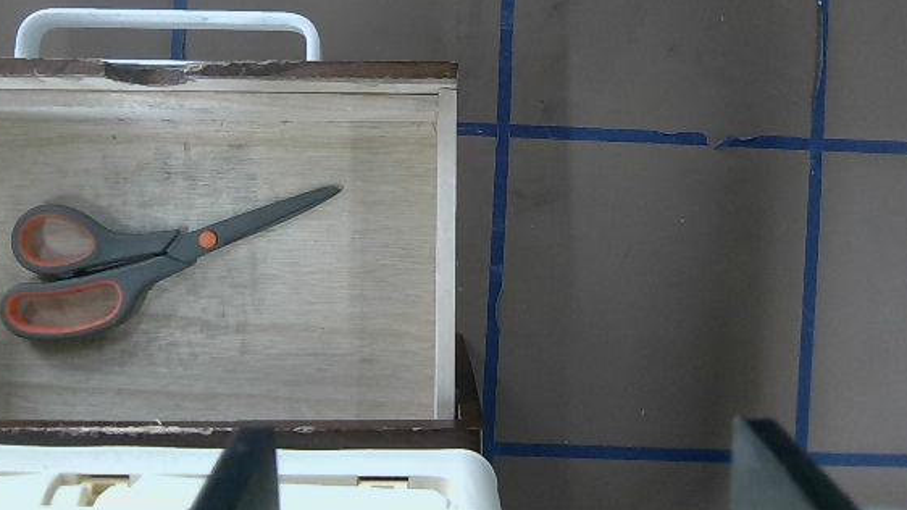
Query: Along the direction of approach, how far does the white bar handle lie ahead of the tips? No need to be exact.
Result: 0.27m.
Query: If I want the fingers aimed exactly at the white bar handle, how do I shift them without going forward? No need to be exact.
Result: 0.24m to the left / 0.11m up.
